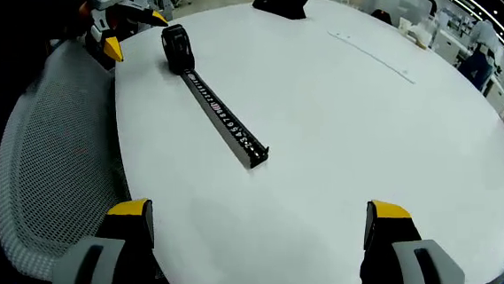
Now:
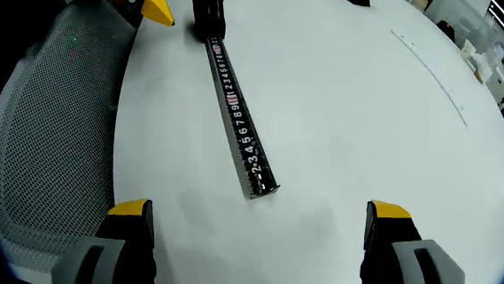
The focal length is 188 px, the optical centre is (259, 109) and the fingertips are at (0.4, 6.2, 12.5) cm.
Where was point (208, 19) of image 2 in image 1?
[180, 55]
